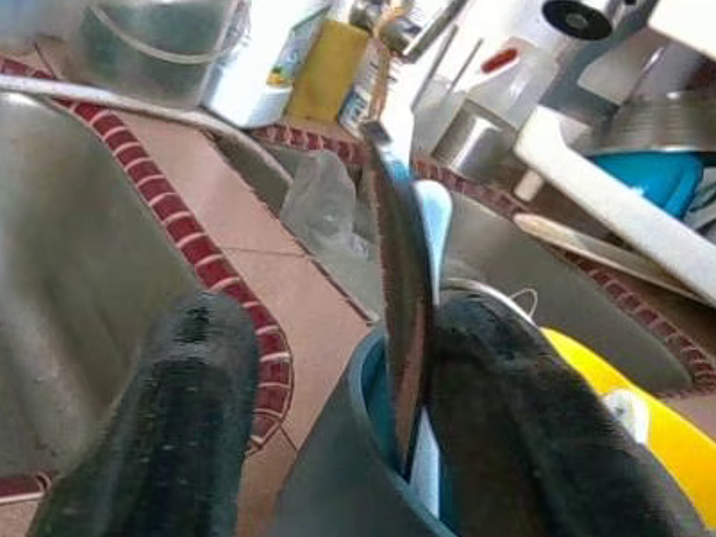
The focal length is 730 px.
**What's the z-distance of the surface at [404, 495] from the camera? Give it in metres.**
Maybe 0.119 metres.

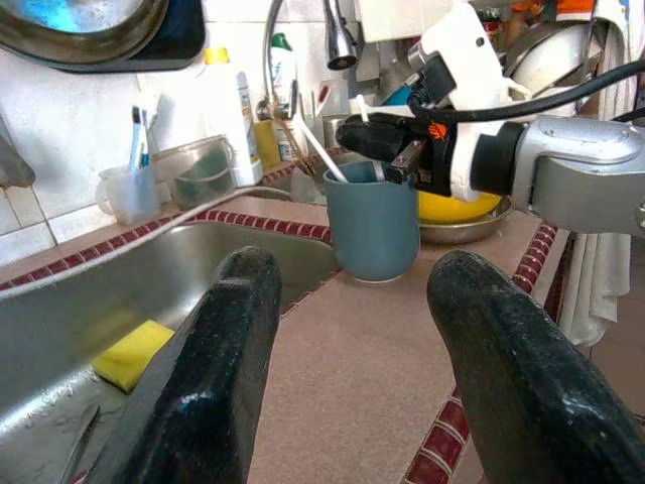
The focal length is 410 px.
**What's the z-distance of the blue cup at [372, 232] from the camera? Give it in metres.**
Maybe 0.344 metres.

